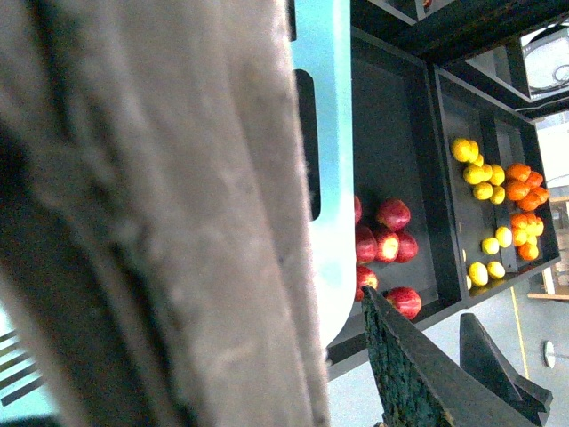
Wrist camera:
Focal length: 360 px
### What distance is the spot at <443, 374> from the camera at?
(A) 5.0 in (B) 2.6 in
(B) 2.6 in

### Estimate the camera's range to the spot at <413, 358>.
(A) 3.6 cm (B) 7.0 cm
(B) 7.0 cm

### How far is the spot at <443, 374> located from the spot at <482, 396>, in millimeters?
7 mm

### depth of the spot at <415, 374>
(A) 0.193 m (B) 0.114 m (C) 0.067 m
(C) 0.067 m

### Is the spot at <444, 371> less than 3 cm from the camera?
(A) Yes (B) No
(B) No

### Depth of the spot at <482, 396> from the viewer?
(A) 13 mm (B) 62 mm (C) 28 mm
(B) 62 mm

